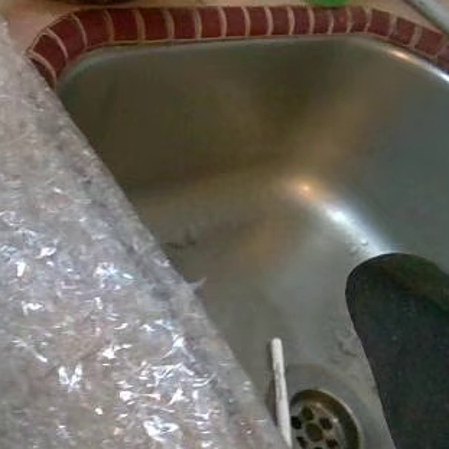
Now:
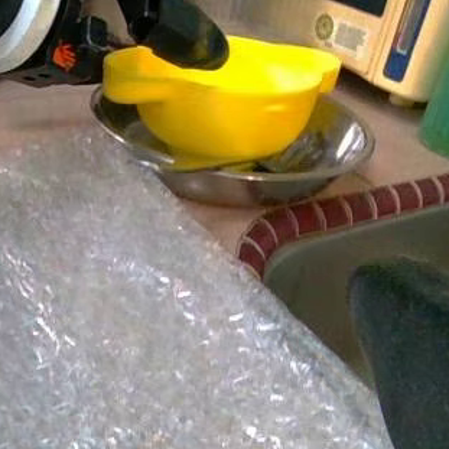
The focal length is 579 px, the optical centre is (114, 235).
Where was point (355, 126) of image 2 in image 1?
out of view
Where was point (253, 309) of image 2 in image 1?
[19, 92]
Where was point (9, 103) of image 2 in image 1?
out of view
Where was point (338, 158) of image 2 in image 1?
out of view
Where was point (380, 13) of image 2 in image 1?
out of view
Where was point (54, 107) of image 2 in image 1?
out of view
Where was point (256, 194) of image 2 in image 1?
out of view
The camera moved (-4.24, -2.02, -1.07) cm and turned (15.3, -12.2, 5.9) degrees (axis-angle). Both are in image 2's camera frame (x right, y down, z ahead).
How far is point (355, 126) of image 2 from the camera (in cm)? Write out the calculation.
In image 1: out of view, so can't triangulate
Depth by eye ≈ 33.6 cm
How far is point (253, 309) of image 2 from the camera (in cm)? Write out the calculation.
In image 1: (19, 92)
Lens distortion: small
Without the rotation = (19, 92) rotated by (-15.3, 12.2, -5.9) degrees = (139, 254)
Shift in x = 139 - 253 = -114 px
Pixels from centre = 139 - 114 = 25 px
Depth = (focal length · move right - pixels from centre · move ahead) / shift = (579 · (-4.24) - 25 · (-1.07)) / (-114) = (-2454.96 - (-26.75)) / (-114) = -2428.21 / (-114) = 21.3 cm
